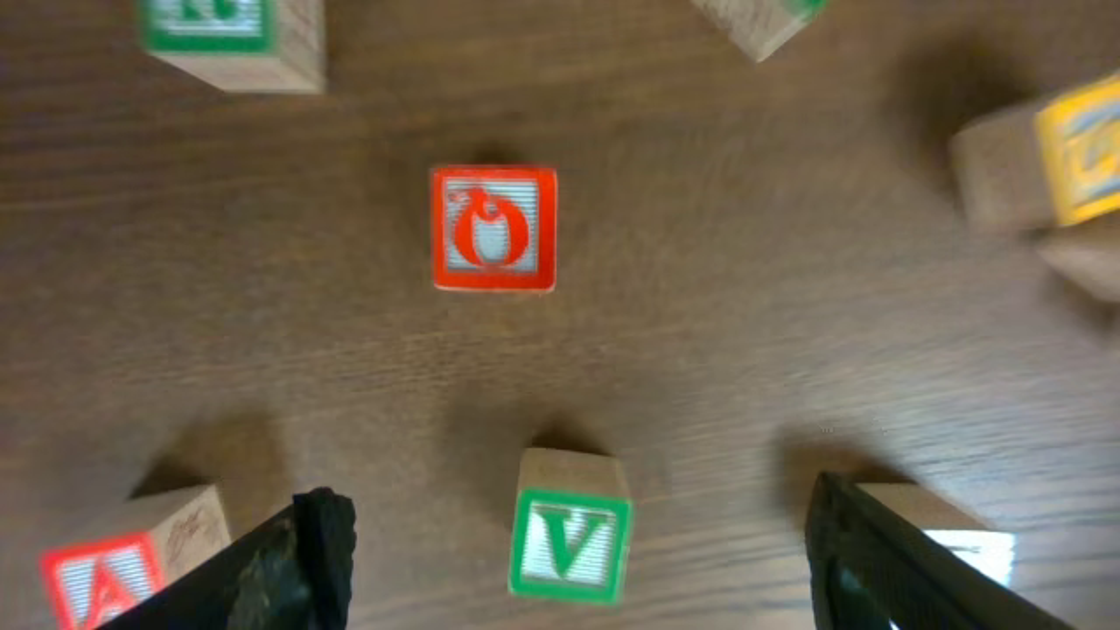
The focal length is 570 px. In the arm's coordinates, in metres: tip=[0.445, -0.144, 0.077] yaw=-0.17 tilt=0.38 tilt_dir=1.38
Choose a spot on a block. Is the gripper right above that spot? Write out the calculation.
Block: at (573, 522)
Going straight down, the gripper lands at: (556, 399)
Error right in the picture ≈ 0.005 m
Error up in the picture ≈ -0.028 m
Picture right, in the arm's axes = (cos(yaw), sin(yaw)) = (cos(-0.17), sin(-0.17)) = (0.986, -0.169)
Picture up, in the arm's axes = (-sin(yaw), cos(yaw)) = (0.169, 0.986)
Move = error right × picture right + error up × picture up = 0.005 × (0.986, -0.169) + (-0.028) × (0.169, 0.986) = (0.000, -0.028) m
Target = tip + move = (0.445, -0.144) + (0.000, -0.028) = (0.445, -0.172) m
Length of the move = √(0.000² + (-0.028)²) = 0.028 m
Lined up (within 0.02 m)? 0.028 ≥ 0.02, so no
